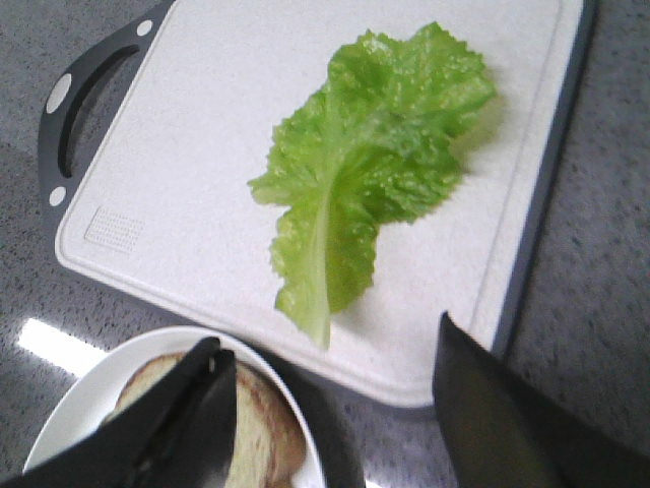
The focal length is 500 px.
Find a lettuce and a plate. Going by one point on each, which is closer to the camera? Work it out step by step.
Lettuce: at (362, 160), depth ~ 24.2 cm
Plate: at (77, 416), depth ~ 27.4 cm
Compare the depths: 24.2 < 27.4
Closer: lettuce
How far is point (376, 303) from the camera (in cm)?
23.1
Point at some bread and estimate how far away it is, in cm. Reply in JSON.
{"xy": [269, 439], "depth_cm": 21.2}
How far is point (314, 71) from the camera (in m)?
0.307
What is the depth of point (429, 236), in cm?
23.3
